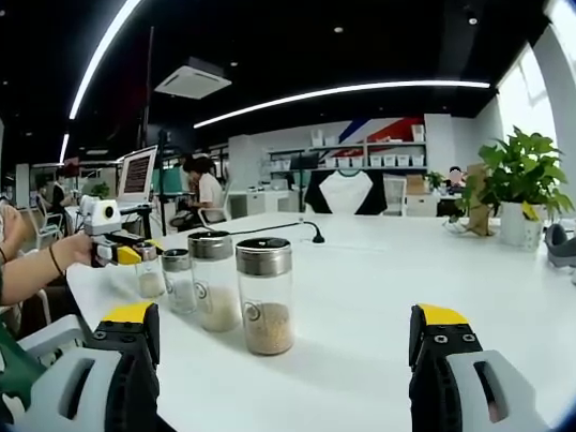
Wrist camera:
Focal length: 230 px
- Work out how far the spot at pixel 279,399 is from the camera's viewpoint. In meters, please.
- 0.147 m.
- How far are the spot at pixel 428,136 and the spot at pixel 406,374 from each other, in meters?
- 5.389 m.
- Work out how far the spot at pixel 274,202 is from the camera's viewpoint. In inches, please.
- 153.2 in.
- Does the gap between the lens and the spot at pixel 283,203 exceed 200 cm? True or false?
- True.
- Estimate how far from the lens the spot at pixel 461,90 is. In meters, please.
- 3.082 m.
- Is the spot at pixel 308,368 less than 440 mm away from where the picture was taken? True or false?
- True.
